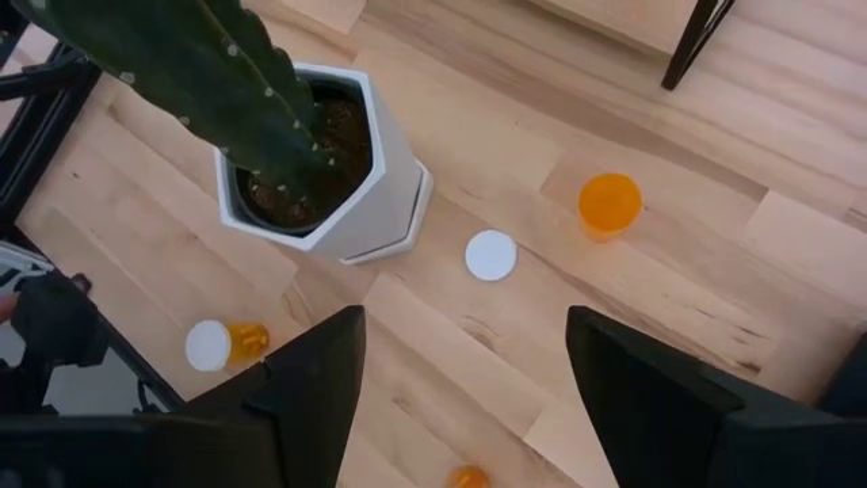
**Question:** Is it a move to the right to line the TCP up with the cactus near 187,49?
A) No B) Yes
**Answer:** A) No

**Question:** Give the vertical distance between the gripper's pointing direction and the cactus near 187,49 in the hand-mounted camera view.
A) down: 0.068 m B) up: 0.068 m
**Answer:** B) up: 0.068 m

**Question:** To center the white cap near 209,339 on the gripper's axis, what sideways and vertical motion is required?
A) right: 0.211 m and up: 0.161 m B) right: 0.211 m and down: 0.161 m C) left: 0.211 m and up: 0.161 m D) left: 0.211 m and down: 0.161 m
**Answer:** D) left: 0.211 m and down: 0.161 m

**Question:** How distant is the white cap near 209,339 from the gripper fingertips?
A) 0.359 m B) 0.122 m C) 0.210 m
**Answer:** A) 0.359 m

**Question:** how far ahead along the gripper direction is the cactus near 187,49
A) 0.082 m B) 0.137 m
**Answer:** A) 0.082 m

